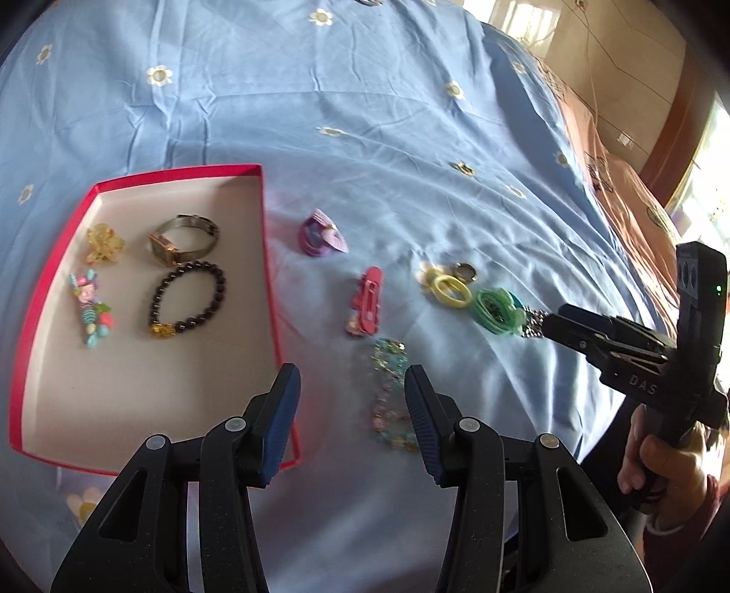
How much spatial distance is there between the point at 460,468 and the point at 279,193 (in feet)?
0.99

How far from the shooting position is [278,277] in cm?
21.6

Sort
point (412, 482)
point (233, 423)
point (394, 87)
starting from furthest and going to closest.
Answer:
point (394, 87), point (412, 482), point (233, 423)

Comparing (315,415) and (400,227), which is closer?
(315,415)

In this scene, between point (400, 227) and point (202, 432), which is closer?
point (202, 432)

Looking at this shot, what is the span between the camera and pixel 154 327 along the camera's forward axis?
0.522 feet

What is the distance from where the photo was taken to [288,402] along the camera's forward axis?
0.308ft

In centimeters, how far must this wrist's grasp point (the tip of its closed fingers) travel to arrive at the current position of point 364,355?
5.5

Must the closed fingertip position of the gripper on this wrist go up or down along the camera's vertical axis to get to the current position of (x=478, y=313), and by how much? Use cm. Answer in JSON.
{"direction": "up", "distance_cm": 2.4}

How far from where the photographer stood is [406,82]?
0.44m

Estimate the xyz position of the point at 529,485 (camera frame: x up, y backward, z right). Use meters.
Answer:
(-0.052, -0.055, 0.050)

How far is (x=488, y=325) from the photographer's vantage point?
0.21m

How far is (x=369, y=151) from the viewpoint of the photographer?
0.37 metres

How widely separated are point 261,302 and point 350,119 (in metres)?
0.39

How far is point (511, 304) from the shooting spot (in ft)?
0.72

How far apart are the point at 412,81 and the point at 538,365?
571 mm

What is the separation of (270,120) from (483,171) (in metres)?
0.39

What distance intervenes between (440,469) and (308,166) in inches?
12.94

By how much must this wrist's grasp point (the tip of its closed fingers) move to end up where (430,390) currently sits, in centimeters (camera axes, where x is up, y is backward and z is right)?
(0.3, 3.7, 2.8)

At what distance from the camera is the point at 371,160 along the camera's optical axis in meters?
0.35

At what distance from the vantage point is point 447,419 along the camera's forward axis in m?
0.08

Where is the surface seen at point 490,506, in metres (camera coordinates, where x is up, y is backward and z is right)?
(-0.045, -0.044, 0.031)

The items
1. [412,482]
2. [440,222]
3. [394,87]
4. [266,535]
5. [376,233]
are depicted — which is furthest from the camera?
[394,87]

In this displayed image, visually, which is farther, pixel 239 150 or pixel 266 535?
pixel 239 150

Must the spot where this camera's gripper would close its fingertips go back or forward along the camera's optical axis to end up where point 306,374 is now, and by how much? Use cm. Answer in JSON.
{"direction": "forward", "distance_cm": 4.1}

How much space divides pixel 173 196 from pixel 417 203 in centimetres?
28.0

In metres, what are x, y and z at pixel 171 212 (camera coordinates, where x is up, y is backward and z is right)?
(0.089, -0.235, -0.183)
